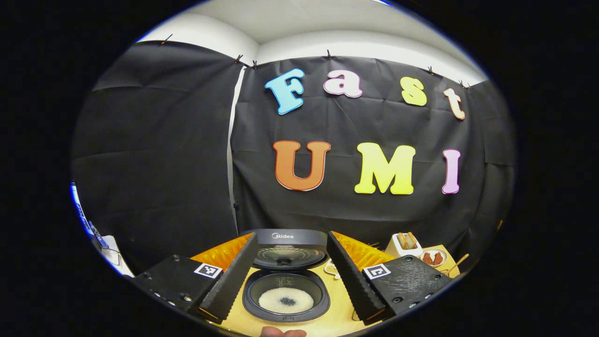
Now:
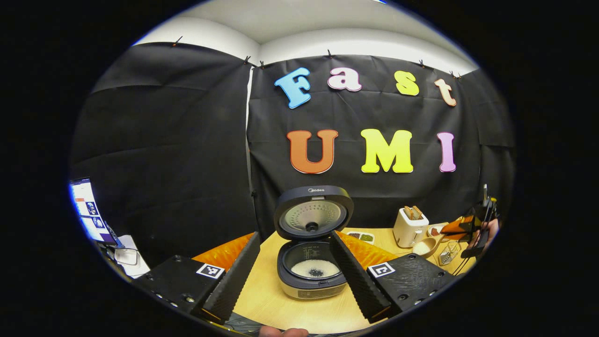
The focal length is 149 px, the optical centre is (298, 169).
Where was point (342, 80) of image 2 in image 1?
[341, 85]
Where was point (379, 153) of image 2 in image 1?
[377, 171]
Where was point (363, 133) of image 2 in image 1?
[360, 147]
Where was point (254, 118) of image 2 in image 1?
[240, 124]
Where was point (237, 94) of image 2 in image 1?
[223, 97]
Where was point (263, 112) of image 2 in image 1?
[250, 117]
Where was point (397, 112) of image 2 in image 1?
[400, 124]
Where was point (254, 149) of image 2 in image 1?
[237, 158]
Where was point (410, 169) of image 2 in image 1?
[409, 191]
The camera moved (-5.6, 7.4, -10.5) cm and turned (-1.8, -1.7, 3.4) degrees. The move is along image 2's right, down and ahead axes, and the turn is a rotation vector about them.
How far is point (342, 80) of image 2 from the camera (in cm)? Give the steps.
Match in image 1: (341, 85)
Lens distortion: too large to triangulate
Estimated depth ≈ 83.9 cm
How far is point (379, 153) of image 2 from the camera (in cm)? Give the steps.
Match in image 1: (377, 171)
Lens distortion: too large to triangulate
Estimated depth ≈ 82.6 cm
